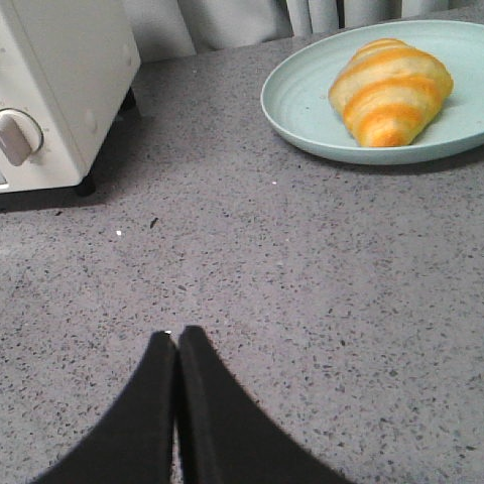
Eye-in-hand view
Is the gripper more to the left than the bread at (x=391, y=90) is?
yes
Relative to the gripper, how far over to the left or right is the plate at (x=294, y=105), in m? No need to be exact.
0.11 to the right
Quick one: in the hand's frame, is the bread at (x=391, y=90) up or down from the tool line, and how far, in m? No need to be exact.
0.04 up
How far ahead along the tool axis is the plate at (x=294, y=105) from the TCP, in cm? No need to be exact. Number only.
35
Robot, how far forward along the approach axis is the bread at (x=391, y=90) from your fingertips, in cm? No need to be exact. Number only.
26
